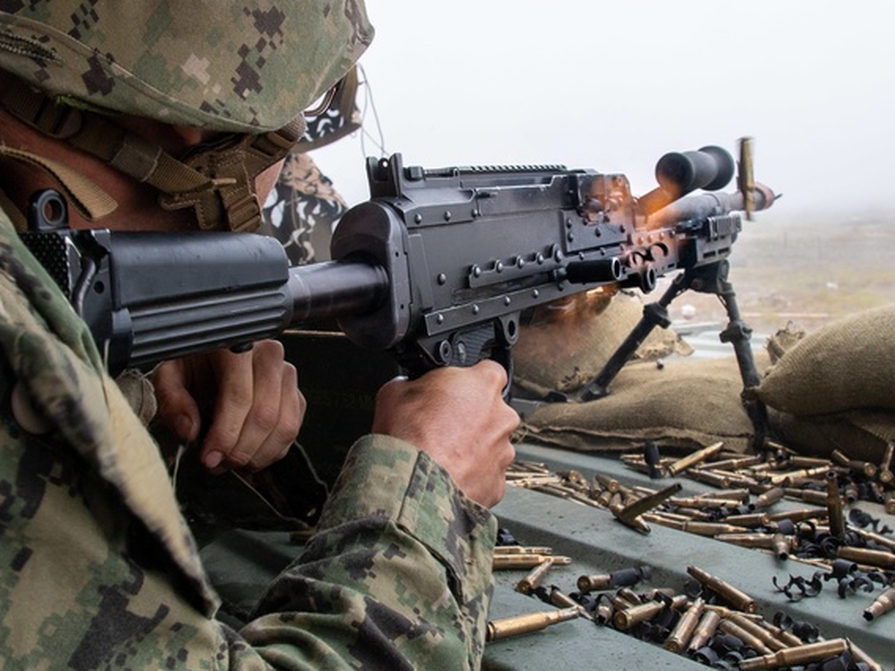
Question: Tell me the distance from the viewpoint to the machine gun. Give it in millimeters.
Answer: Depth: 960 mm.

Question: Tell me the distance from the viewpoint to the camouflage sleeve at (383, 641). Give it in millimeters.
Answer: Depth: 591 mm.

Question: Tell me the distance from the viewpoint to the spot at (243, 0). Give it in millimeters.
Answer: Depth: 656 mm.

